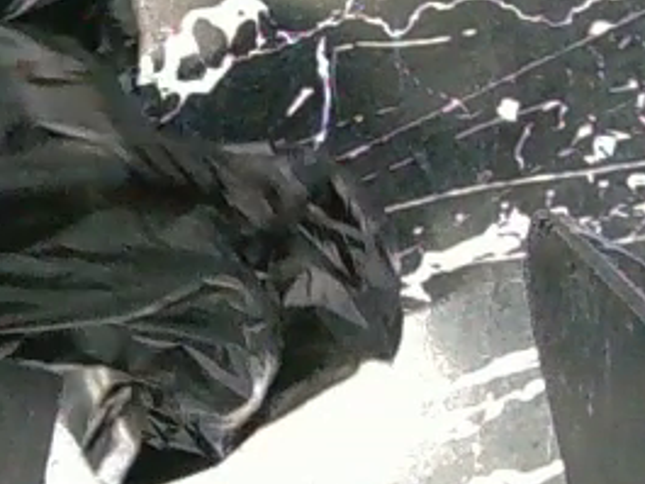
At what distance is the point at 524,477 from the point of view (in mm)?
297

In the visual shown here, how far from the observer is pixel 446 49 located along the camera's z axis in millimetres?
291

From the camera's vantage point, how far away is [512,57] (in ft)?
0.94

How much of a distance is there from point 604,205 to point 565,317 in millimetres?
166

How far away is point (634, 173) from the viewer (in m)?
0.28

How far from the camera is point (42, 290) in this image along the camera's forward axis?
0.13 meters

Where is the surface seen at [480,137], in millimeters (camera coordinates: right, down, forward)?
(48, -32, 291)

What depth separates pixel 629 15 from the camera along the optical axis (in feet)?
0.92

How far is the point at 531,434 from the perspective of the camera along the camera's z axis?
0.970 feet

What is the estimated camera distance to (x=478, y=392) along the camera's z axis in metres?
0.30

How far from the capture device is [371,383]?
0.30 m

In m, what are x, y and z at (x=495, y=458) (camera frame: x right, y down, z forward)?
(0.052, 0.064, 0.298)

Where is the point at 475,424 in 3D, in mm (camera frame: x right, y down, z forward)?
(46, 54, 299)
